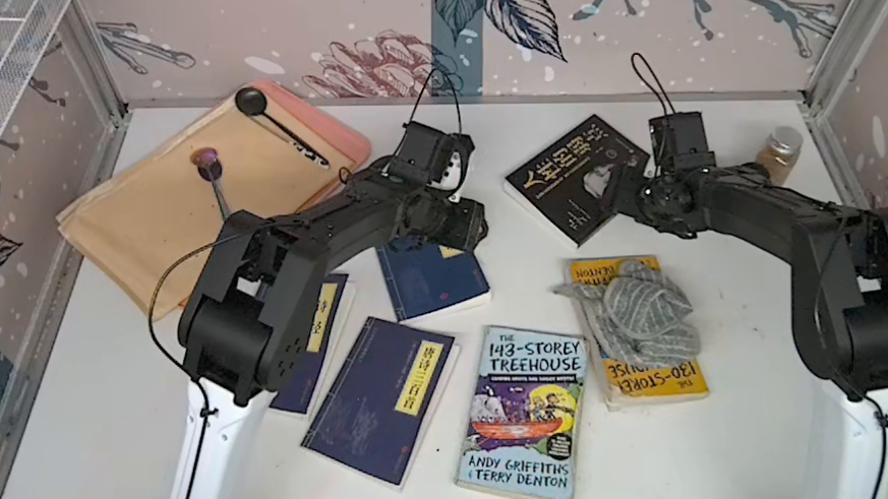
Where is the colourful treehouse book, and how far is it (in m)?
(526, 387), 0.889 m
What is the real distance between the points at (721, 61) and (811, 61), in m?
0.153
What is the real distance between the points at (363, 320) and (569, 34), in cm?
57.3
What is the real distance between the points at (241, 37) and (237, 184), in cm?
25.2
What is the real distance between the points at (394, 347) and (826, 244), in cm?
53.7
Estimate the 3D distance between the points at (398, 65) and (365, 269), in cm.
38.5
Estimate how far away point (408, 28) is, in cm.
119.3
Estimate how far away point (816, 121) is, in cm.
126.8
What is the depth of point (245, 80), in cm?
124.5
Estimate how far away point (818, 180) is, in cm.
113.8
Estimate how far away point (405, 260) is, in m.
1.027
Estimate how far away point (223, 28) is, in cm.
117.8
